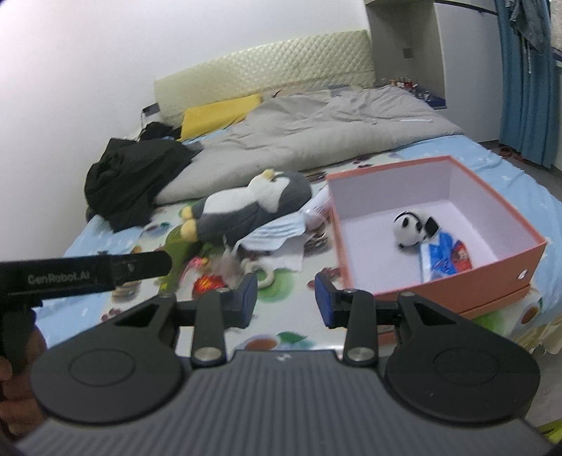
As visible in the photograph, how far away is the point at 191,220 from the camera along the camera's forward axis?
1.837ft

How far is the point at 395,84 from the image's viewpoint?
6.009ft

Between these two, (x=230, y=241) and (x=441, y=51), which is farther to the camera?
(x=441, y=51)

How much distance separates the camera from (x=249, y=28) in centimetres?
167.7

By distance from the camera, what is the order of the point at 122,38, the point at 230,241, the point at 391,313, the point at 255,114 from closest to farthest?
the point at 391,313
the point at 230,241
the point at 255,114
the point at 122,38

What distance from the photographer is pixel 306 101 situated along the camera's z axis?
1.255 metres

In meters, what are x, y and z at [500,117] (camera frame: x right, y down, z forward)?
(1.961, -0.908, 1.652)

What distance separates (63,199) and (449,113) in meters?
2.814

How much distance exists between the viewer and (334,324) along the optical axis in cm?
9.5

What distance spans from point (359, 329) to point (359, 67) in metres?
2.215

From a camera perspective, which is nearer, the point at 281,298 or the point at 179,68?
the point at 281,298

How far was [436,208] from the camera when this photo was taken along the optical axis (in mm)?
541

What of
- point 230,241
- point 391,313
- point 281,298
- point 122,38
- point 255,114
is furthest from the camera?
point 122,38

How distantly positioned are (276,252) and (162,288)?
0.256 m

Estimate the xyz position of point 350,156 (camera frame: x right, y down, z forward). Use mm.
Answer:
(213, -199, 838)

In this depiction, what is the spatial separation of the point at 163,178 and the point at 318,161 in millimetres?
565

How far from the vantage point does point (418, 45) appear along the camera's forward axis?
1625 millimetres

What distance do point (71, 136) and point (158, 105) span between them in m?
0.833

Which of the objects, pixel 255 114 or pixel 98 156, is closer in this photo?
pixel 255 114

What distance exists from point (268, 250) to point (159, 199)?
551 millimetres

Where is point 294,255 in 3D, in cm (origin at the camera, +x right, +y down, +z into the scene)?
(1.8, 8.1, 53.2)

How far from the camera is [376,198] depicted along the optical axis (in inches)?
22.35

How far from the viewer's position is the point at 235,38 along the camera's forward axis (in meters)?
1.716
